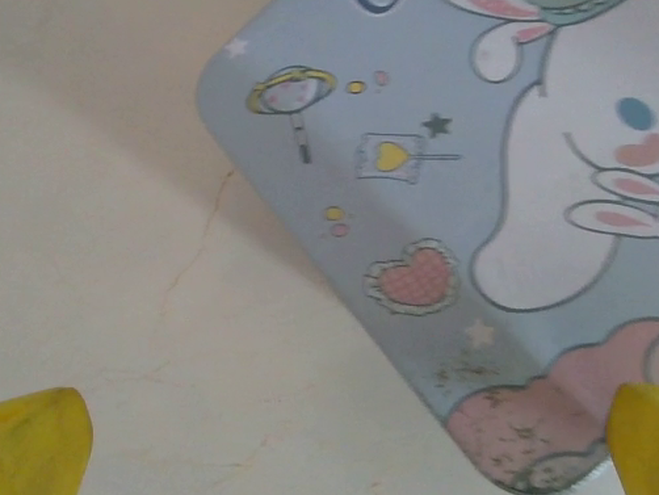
Q: Checking: how far is the spot at pixel (609, 78) from my camera right now? Reply in plain English.
A: The picture puts the spot at pixel (609, 78) at a depth of 0.108 metres.
Q: Looking at this photo, what's the depth of the tin @ (494, 170)? Reply in plain English.
A: The tin @ (494, 170) appears at a camera distance of 0.111 metres.
Q: In terms of depth, which comes first from the camera: the spot at pixel (583, 250) or the spot at pixel (649, 435)? Reply in plain English.
A: Between the spot at pixel (583, 250) and the spot at pixel (649, 435), the lens is nearest to the spot at pixel (649, 435).
Q: In this picture, how far from the camera is the spot at pixel (655, 415)? Reply in plain English.
A: The camera is separated from the spot at pixel (655, 415) by 0.081 metres.
Q: Estimate how far from the lens the spot at pixel (74, 17) is. Reply in plain English.
A: From the lens, the spot at pixel (74, 17) is about 0.250 metres away.
Q: From the camera's point of view, which is nearer: the spot at pixel (179, 22) or the spot at pixel (643, 152)? Reply in plain English.
A: Depth-wise, of the spot at pixel (179, 22) and the spot at pixel (643, 152), the nearer is the spot at pixel (643, 152).
Q: how far is the tin @ (494, 170) from the spot at pixel (609, 78) in real life
Reply in plain English.
A: The distance of the spot at pixel (609, 78) from the tin @ (494, 170) is about 0.032 metres.
